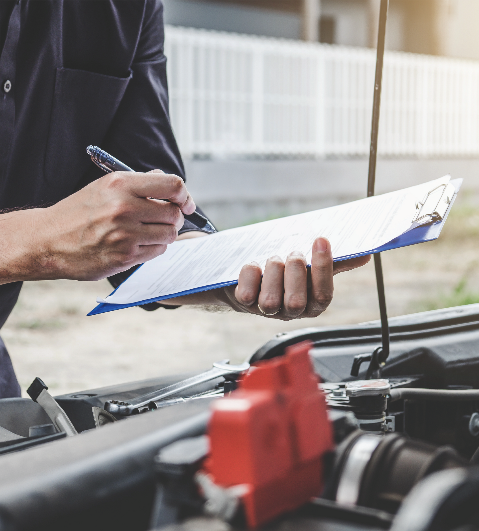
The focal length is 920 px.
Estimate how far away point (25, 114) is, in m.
0.910
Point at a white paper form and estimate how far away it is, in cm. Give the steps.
Position in the image: (272, 241)
Opposite edges: (97, 300), (447, 180)
Apparent span = √((447 - 97)² + (300 - 180)²) = 370 px
Physical span ≈ 29.8 cm
Distance from the camera = focal length · physical span / apparent span = 920 · 29.8 / 370 = 74.1 cm
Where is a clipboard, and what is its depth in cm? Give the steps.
Position in the image: (414, 235)
Opposite edges: (87, 314), (451, 205)
Apparent span = √((451 - 87)² + (314 - 205)²) = 380 px
Physical span ≈ 26.4 cm
Distance from the camera = focal length · physical span / apparent span = 920 · 26.4 / 380 = 63.9 cm
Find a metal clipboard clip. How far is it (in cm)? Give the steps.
Position in the image: (434, 204)
Opposite edges: (416, 223), (453, 185)
Apparent span = √((453 - 416)² + (223 - 185)²) = 53 px
Physical span ≈ 3.8 cm
Distance from the camera = focal length · physical span / apparent span = 920 · 3.8 / 53 = 66.0 cm
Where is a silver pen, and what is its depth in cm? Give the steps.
Position in the image: (120, 166)
Opposite edges: (86, 149), (216, 231)
Apparent span = √((216 - 86)² + (231 - 149)²) = 154 px
Physical span ≈ 12.6 cm
Distance from the camera = focal length · physical span / apparent span = 920 · 12.6 / 154 = 75.3 cm
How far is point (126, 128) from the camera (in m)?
0.946
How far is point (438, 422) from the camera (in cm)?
73.7
